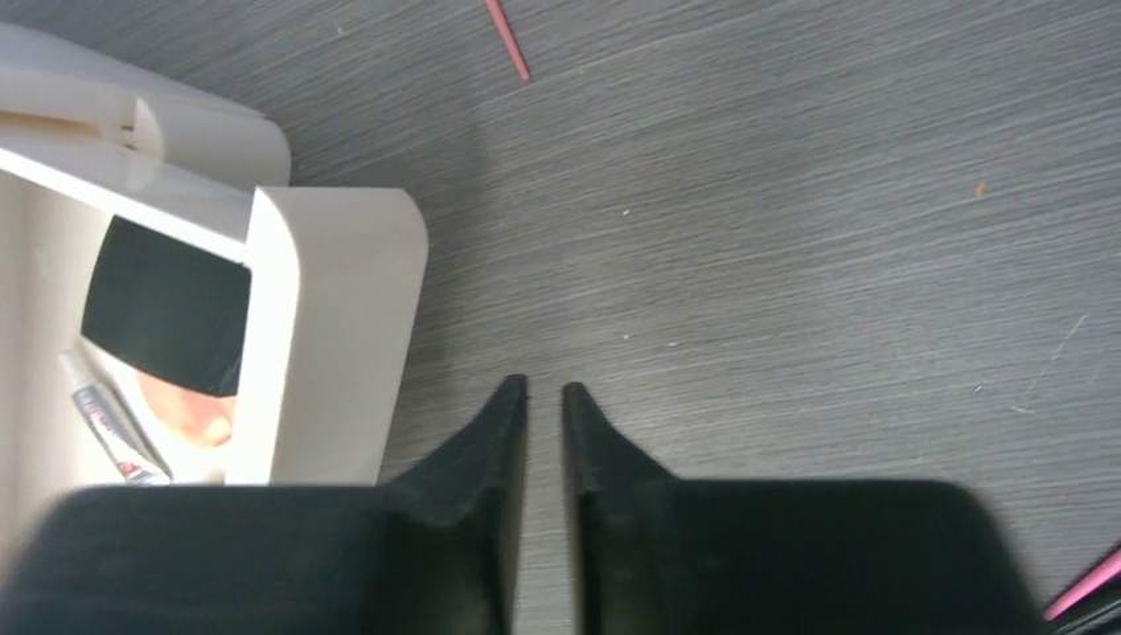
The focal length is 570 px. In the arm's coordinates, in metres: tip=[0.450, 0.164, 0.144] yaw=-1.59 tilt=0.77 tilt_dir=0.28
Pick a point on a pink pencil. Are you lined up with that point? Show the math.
Pink pencil: at (512, 45)
Going straight down, the gripper lands at: (621, 324)
Gap right in the picture ~ -0.050 m
Gap up in the picture ~ 0.126 m
Picture right, in the arm's axes = (cos(yaw), sin(yaw)) = (cos(-1.59), sin(-1.59)) = (-0.019, -1.000)
Picture up, in the arm's axes = (-sin(yaw), cos(yaw)) = (1.000, -0.019)
Move = gap right * picture right + gap up * picture up = -0.050 * (-0.019, -1.000) + 0.126 * (1.000, -0.019) = (0.127, 0.048) m
Goal = tip + move = (0.450, 0.164) + (0.127, 0.048) = (0.577, 0.212) m
Distance to move = sqrt(0.127**2 + 0.048**2) = 0.136 m
Lined up (within 0.02 m)? 0.136 >= 0.02, so no
